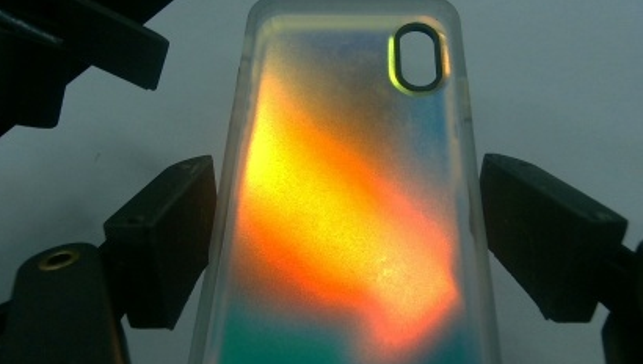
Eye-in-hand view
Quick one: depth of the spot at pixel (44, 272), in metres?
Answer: I'd say 0.061m.
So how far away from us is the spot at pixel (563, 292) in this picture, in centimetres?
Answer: I'd estimate 7.1cm.
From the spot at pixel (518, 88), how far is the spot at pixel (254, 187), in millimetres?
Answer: They're about 182mm apart.
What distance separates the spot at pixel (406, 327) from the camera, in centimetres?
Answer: It's roughly 7.2cm from the lens.
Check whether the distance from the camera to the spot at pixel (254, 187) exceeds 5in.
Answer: no
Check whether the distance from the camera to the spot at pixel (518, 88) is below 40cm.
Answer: yes
